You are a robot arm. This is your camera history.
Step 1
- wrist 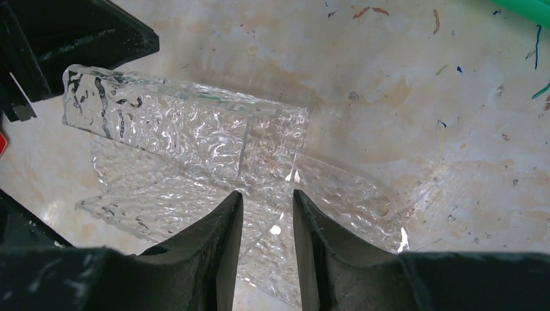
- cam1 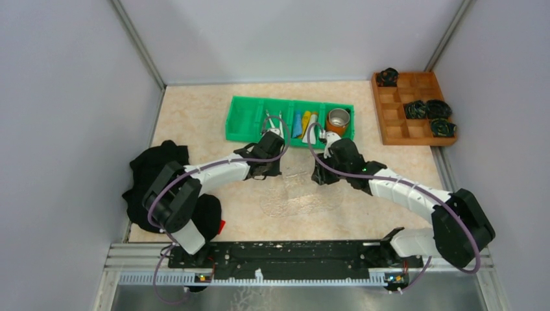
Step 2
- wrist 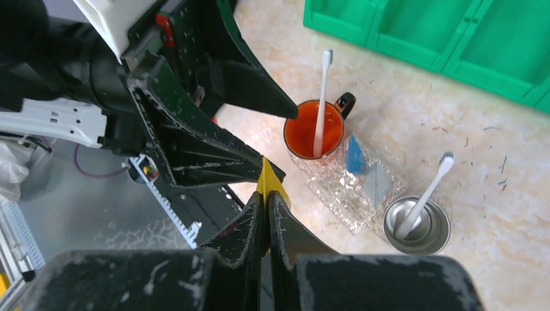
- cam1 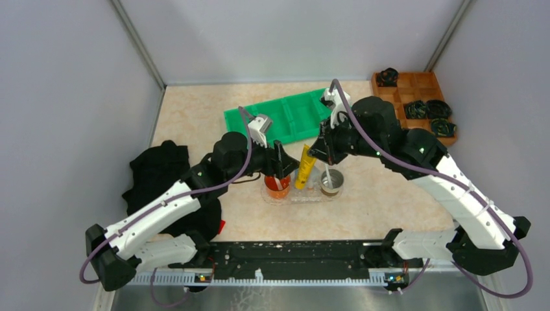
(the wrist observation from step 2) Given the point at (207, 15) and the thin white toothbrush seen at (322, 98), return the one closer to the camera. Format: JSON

{"estimate": "point at (207, 15)"}

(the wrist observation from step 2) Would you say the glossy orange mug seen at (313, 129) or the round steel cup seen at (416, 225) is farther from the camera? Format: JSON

{"estimate": "glossy orange mug"}

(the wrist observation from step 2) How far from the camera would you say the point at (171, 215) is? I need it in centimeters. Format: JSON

{"estimate_cm": 56.6}

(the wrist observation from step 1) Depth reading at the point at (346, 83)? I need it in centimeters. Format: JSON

{"estimate_cm": 19.3}

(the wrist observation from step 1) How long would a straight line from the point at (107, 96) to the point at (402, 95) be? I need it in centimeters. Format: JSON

{"estimate_cm": 17.3}

